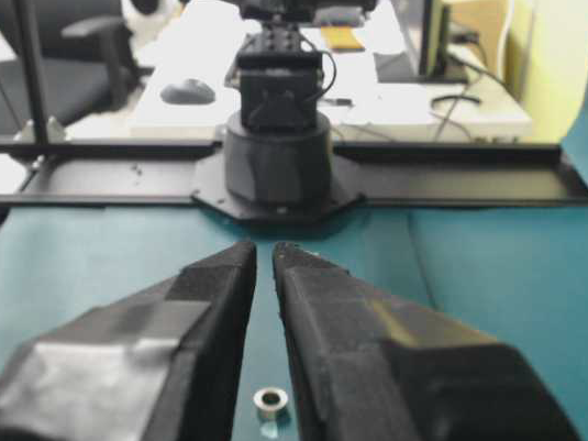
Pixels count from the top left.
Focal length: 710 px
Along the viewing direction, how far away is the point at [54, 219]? Roughly 71.8 centimetres
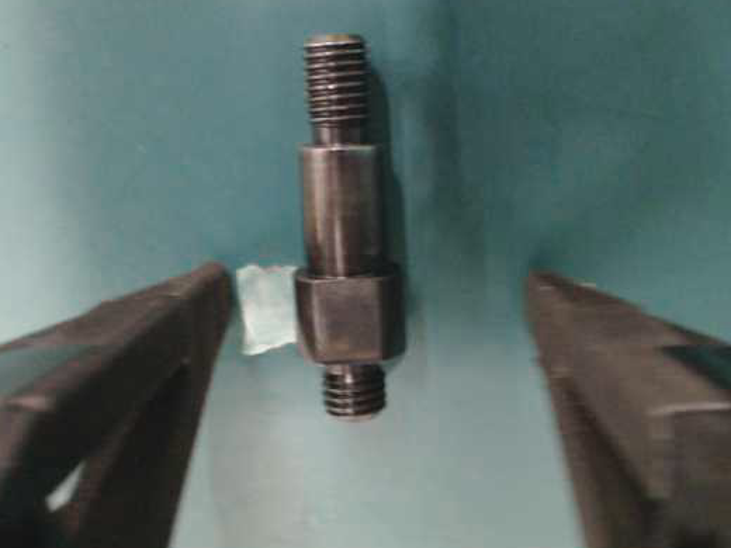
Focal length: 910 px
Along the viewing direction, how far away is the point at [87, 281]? Roughly 16.5 centimetres
